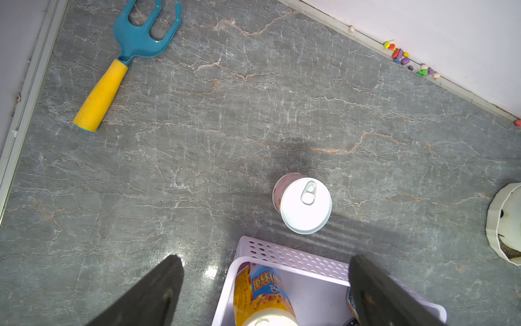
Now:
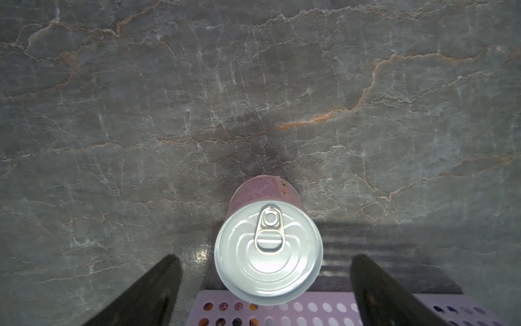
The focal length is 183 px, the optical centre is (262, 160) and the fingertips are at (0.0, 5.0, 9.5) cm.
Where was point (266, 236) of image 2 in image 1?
[307, 196]
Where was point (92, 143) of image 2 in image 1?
[210, 128]
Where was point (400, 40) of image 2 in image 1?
[375, 125]
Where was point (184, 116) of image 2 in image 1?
[265, 129]
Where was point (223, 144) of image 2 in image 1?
[281, 149]
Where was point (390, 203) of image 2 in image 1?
[359, 208]
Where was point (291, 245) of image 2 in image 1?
[317, 204]
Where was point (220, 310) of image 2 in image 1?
[259, 245]
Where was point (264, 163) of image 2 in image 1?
[299, 167]
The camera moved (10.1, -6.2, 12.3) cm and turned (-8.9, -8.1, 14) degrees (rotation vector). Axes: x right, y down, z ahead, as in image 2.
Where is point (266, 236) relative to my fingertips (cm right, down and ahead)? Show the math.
Same point in image 1: (307, 196)
Lens distortion: small
With the camera's turn undone = (307, 196) rotated by (8.9, 8.1, -14) degrees = (339, 153)
Parallax in y = 153 - 236 = -83 px
Pixels from centre = 153 - 160 = -7 px
Depth = (focal length · move down - pixels from centre · move ahead) / parallax = (183 · (-6.2) - (-7) · 12.3) / (-83) = (-1134.6 - (-86.1)) / (-83) = -1048.5 / (-83) = 12.6 cm
Right of the camera ≈ 0.3 cm
Down from the camera ≈ 4.8 cm
From the fingertips = (right, down, depth) - fingertips = (0.3, 4.8, 12.6) - (0.0, 5.0, 9.5) = (0.3, -0.2, 3.1) cm
Would the fingertips close on that exact spot? no
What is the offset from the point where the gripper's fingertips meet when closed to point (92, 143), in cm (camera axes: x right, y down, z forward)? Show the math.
Same point in image 1: (210, 128)
Lens distortion: small
With the camera's turn undone = (210, 128) rotated by (8.9, 8.1, -14) degrees = (226, 110)
Parallax in x = 226 - 92 = 134 px
Pixels from centre = 226 - 262 = -36 px
Depth = (focal length · move right - pixels from centre · move ahead) / parallax = (183 · 10.1 - (-36) · 12.3) / 134 = (1848.3 - (-442.8)) / 134 = 2291.1 / 134 = 17.1 cm
Right of the camera = (x - centre x) · depth / focal length = (92 - 262) · 17.1 / 183 = -15.9 cm
Down from the camera = (y - centre y) · depth / focal length = (143 - 160) · 17.1 / 183 = -1.6 cm
From the fingertips = (right, down, depth) - fingertips = (-15.9, -1.6, 17.1) - (0.0, 5.0, 9.5) = (-15.9, -6.6, 7.6) cm
Would the fingertips close on that exact spot? no
